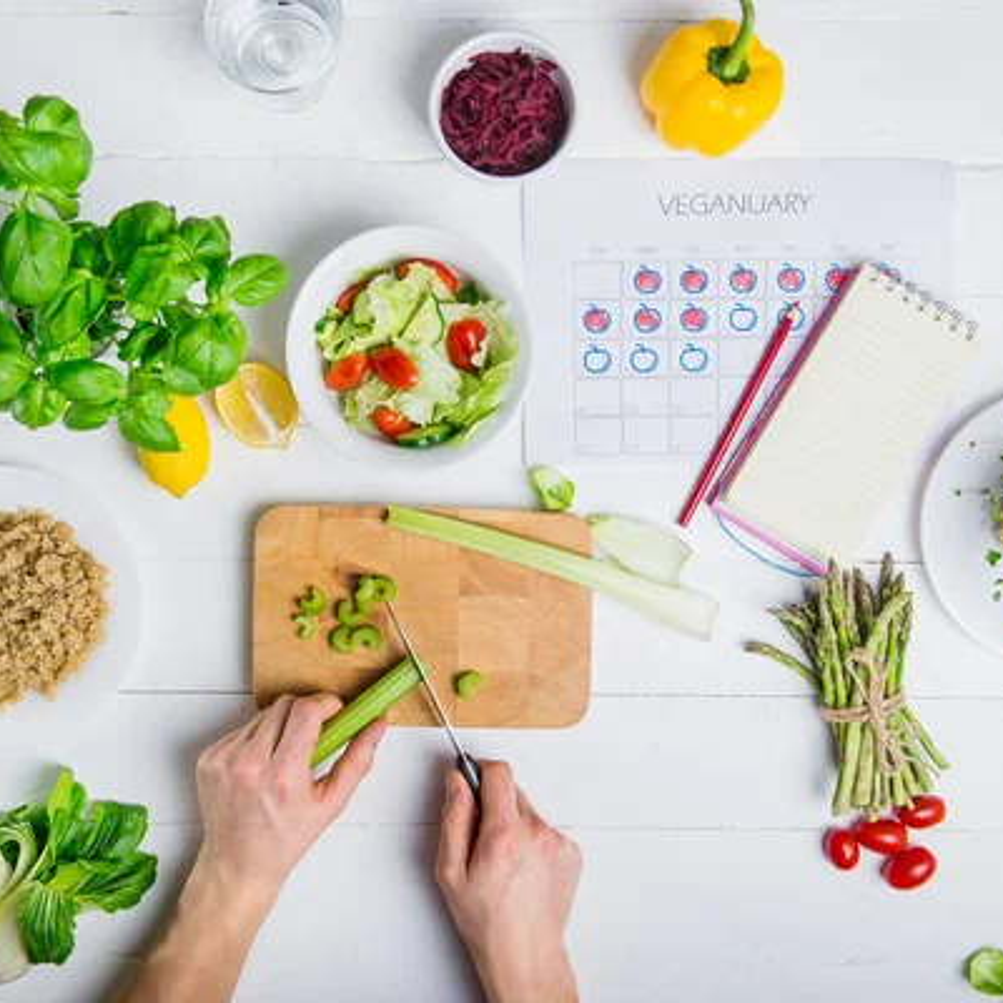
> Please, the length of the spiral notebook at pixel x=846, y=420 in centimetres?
20.4
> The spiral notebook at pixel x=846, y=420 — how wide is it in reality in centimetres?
10.3
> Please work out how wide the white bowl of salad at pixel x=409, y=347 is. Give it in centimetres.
16.2
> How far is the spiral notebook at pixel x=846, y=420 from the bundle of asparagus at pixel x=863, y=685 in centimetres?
18.2
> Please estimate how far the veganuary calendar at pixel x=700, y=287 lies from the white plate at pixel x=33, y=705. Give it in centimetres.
54.1
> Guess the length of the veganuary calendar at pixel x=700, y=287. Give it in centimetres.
32.0
